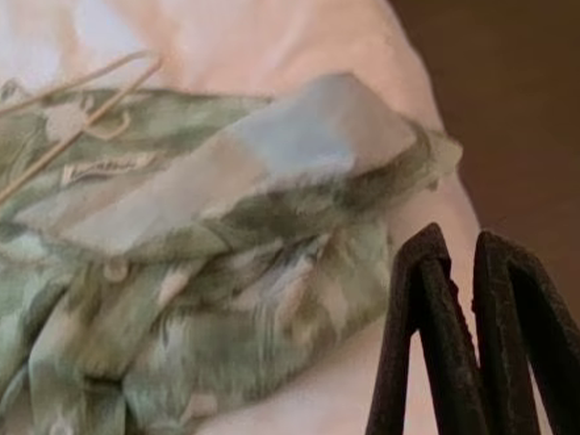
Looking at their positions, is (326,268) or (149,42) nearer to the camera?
(326,268)

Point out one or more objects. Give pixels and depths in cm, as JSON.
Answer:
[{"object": "shirt", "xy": [20, 300], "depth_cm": 45.2}]

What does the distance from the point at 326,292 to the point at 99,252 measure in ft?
0.392

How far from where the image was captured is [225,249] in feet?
1.489

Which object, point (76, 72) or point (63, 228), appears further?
point (76, 72)

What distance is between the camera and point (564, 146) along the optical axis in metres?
1.219

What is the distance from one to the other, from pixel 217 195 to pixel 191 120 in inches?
3.81

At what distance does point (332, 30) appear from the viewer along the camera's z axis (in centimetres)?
60.4

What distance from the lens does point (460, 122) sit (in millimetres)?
1289

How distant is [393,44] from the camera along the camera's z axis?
62.9cm

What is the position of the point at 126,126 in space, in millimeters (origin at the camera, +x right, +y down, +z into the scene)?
(-100, -55, 551)

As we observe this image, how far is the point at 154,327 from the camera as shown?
44.6cm

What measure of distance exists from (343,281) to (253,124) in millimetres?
100

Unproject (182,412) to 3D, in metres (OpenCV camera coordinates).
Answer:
(-0.057, 0.104, 0.455)

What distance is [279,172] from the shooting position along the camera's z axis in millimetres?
462

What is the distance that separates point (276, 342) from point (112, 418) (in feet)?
0.319

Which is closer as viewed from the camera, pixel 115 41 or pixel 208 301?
pixel 208 301

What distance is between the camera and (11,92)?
0.603 m
